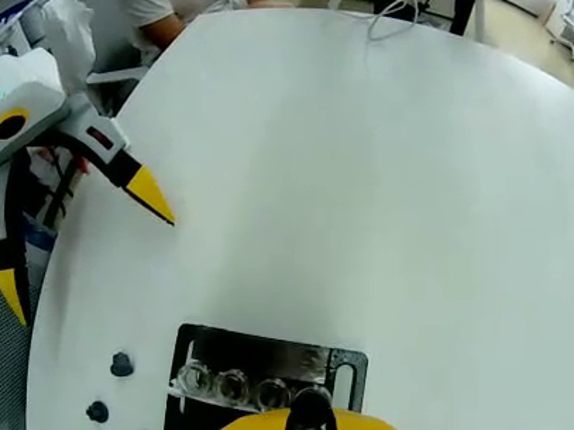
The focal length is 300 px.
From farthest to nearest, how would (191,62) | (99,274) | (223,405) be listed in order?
1. (191,62)
2. (99,274)
3. (223,405)

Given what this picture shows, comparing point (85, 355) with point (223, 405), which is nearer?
point (223, 405)

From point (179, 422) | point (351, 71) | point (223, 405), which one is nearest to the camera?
point (223, 405)

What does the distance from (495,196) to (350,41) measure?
283 millimetres

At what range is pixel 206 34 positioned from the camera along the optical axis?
40.8 cm

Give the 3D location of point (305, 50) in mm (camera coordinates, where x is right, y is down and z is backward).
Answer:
(21, -224, -358)

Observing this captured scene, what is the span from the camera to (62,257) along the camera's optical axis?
0.243 m

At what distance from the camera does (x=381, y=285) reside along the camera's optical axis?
210mm

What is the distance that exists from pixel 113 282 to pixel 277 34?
0.385 meters

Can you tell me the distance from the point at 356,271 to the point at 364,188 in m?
0.075

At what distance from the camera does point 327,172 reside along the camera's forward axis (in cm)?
25.9

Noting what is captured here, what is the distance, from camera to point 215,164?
273 millimetres

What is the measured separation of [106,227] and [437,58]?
1.521 feet

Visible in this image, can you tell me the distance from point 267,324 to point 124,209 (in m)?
0.177

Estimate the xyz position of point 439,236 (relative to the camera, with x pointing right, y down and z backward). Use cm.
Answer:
(12.6, 1.4, -22.5)

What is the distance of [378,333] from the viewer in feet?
0.635

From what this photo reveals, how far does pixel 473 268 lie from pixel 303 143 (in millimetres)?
187

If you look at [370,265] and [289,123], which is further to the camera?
[289,123]

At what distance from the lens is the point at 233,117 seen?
0.301 metres

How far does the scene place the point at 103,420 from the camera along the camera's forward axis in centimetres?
16.7

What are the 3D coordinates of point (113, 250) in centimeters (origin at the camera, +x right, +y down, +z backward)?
(-16.0, 2.6, -24.1)

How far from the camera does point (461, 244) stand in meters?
0.221

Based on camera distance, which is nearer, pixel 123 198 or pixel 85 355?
pixel 85 355
